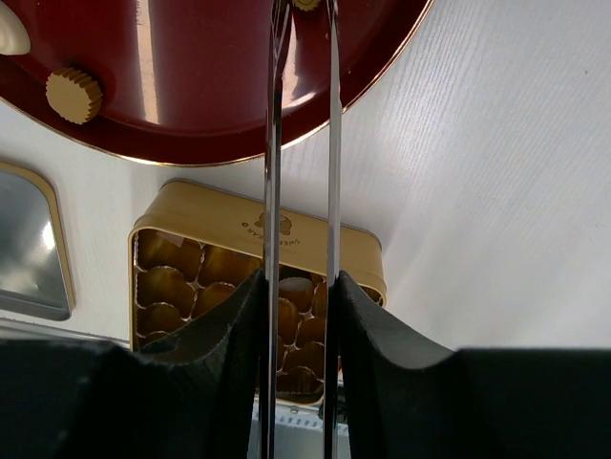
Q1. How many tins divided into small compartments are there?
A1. Just one

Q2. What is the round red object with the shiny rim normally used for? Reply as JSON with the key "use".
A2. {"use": "holding or serving food"}

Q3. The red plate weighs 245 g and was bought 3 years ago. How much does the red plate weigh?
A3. The red plate weighs 245 g.

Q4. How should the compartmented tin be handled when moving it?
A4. Hold it by its outer sides and keep it level so that nothing inside tips out.

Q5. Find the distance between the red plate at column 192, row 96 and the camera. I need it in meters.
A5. 0.234

